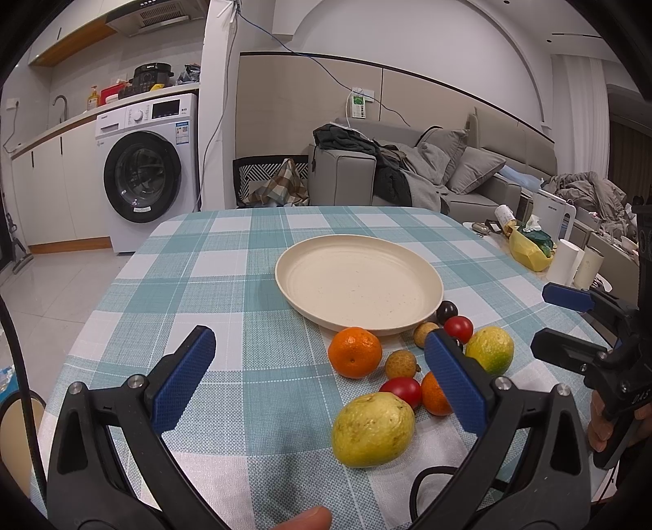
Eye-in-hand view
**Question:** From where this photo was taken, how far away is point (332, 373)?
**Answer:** That's 18.9 cm.

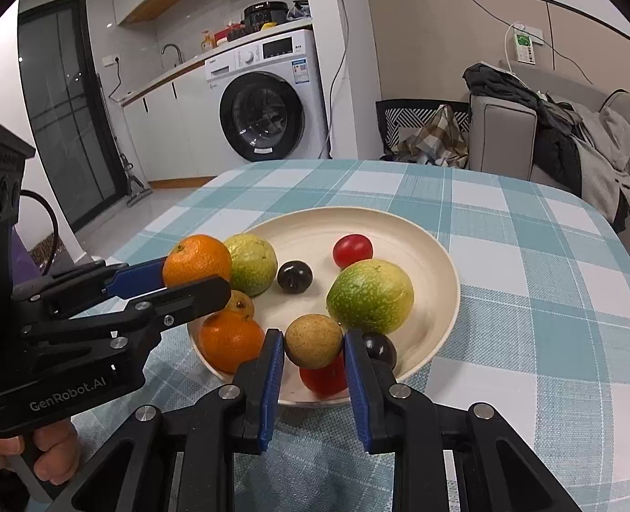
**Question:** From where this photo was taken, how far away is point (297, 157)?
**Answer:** That's 125.7 cm.

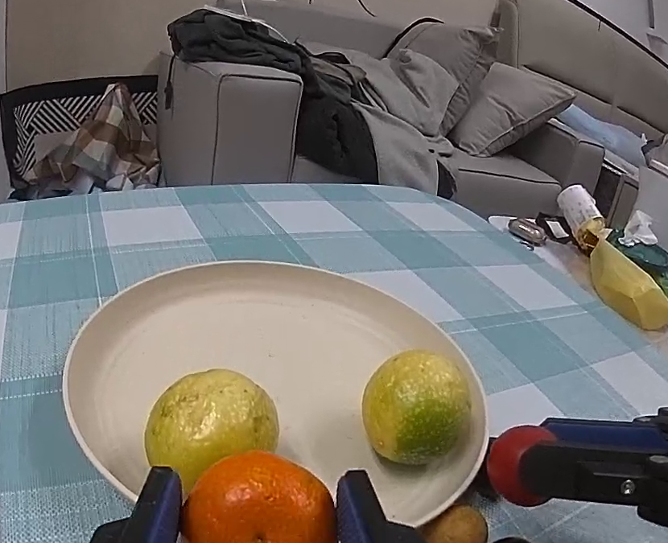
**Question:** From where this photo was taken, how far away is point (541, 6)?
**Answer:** That's 188.7 cm.

